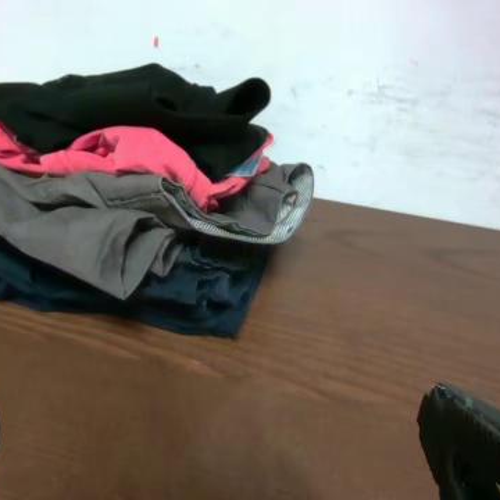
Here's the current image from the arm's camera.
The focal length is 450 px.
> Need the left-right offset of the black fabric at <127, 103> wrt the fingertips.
left 59 mm
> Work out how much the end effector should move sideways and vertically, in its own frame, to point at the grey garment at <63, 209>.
left 95 mm and down 32 mm
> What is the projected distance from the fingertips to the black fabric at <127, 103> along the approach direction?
257 mm
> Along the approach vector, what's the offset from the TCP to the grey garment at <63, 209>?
201 mm
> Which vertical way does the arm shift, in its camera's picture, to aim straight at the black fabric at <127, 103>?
up
